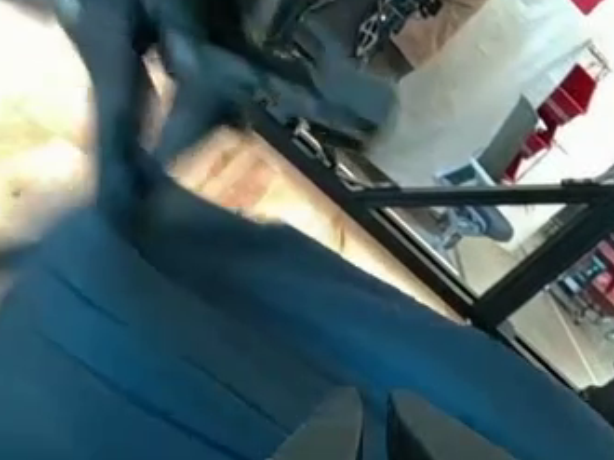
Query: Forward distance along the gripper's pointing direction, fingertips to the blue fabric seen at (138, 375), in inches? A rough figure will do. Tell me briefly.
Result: It's 5 inches.
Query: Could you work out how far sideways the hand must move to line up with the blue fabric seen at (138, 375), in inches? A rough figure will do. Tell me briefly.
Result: That's 3 inches left.
